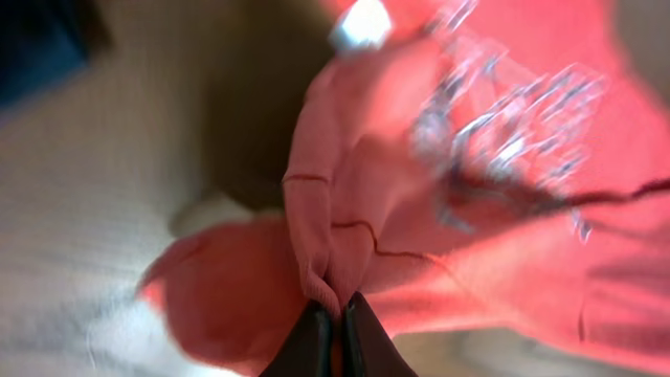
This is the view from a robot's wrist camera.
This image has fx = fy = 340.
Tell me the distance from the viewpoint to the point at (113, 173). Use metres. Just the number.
0.204

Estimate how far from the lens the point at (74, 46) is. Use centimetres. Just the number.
18.8

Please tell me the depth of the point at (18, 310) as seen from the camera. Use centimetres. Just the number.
19.1

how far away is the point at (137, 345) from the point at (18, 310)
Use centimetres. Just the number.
6.6

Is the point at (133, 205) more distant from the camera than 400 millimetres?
no

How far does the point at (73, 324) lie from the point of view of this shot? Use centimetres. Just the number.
20.1

